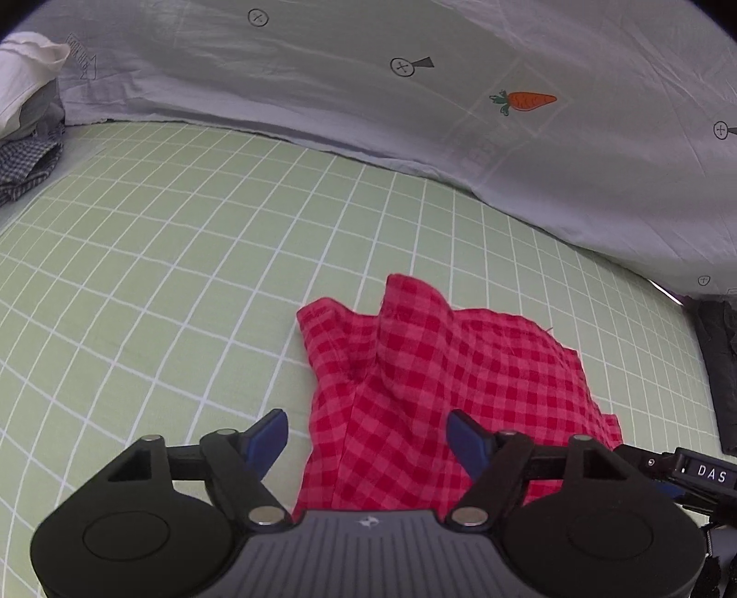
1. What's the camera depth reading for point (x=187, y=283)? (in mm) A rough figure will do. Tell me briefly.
Depth: 233 millimeters.
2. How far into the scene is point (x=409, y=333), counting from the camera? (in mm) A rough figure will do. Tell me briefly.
173 millimeters.
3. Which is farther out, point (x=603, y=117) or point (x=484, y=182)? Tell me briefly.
The farther one is point (x=484, y=182).
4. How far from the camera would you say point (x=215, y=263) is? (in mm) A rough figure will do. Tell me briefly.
249 millimeters or so.
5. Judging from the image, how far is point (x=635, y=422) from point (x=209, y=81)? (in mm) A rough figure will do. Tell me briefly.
approx 668 millimeters
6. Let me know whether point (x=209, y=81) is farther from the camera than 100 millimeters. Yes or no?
Yes
